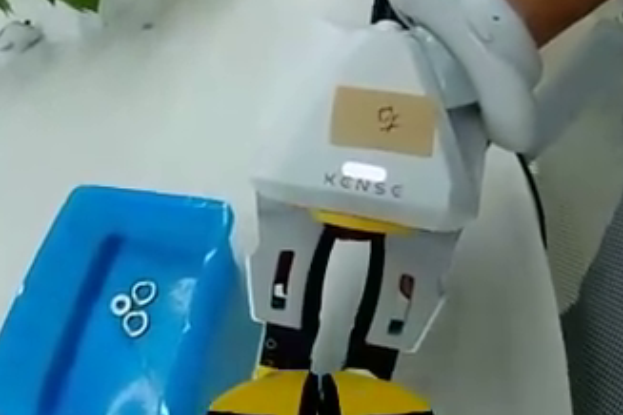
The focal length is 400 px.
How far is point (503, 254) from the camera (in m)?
0.275
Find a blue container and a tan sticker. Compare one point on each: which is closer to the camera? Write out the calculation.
Blue container: at (103, 396), depth ≈ 19.7 cm
Tan sticker: at (374, 120), depth ≈ 9.9 cm
Comparison: 9.9 < 19.7
Answer: tan sticker
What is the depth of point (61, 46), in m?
0.523
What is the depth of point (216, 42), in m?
0.494
